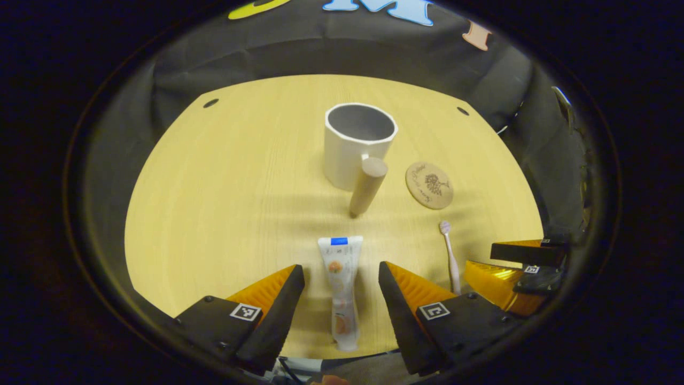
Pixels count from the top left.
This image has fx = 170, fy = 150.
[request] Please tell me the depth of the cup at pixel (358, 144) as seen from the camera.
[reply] I'd say 16.0 cm.
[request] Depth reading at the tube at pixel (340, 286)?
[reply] That's 17.1 cm.
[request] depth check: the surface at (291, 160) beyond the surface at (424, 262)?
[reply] yes
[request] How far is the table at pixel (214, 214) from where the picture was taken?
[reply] 20.4 cm or so.
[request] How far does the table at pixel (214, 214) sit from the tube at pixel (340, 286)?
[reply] Around 21.0 cm, point to point.
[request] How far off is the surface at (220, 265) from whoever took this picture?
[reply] Somewhere near 17.3 cm.
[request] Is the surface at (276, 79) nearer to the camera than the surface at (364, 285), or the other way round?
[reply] Looks like the surface at (364, 285).
